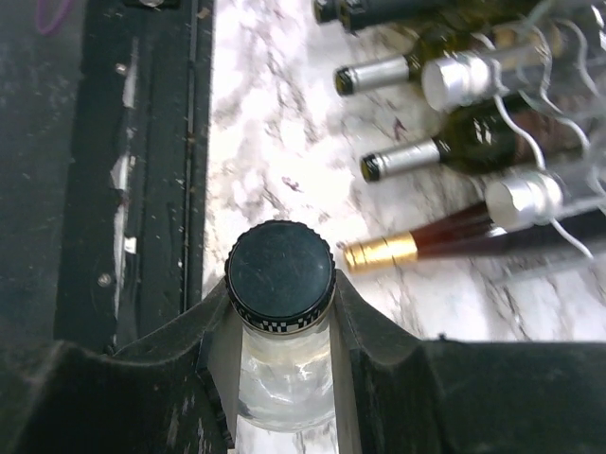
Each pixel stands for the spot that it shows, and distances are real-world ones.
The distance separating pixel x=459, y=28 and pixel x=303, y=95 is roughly 0.18 metres.
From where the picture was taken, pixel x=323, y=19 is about 0.39 metres away.
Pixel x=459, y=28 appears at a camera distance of 0.29 metres.
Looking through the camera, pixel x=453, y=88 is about 0.24 metres away.
